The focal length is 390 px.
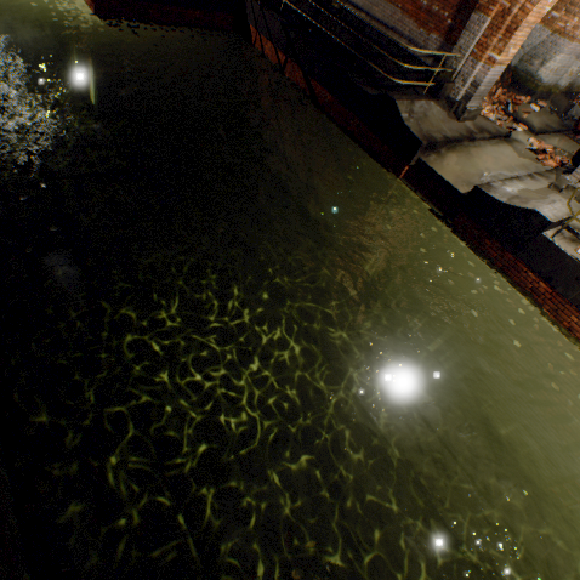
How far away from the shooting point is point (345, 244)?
41.2 feet

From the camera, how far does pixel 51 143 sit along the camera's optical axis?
41.6 feet

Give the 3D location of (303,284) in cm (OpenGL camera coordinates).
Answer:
(41, 17, -1220)

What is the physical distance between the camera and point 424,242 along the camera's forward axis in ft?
34.5

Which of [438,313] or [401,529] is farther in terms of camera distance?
[438,313]

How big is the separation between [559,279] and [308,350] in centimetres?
590

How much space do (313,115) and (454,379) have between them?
875 cm

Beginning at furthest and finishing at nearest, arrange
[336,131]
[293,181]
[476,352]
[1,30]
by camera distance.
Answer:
[1,30], [293,181], [336,131], [476,352]

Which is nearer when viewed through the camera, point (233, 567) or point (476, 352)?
point (233, 567)

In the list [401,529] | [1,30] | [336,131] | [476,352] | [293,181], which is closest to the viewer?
[401,529]

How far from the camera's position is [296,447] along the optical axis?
29.7ft

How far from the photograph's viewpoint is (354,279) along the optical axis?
12.3 meters

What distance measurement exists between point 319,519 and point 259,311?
17.8ft

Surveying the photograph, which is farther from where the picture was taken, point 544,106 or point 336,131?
point 544,106

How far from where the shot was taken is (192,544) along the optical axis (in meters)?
7.10

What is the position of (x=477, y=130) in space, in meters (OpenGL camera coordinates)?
(5.25, 4.50, -11.24)

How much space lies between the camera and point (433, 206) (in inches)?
395

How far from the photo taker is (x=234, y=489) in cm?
807

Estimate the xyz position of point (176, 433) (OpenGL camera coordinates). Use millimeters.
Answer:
(-2482, -3124, -8349)

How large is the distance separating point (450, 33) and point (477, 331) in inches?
313

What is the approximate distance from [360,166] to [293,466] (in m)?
8.13

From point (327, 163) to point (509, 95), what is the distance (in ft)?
24.2

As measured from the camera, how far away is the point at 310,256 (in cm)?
1276
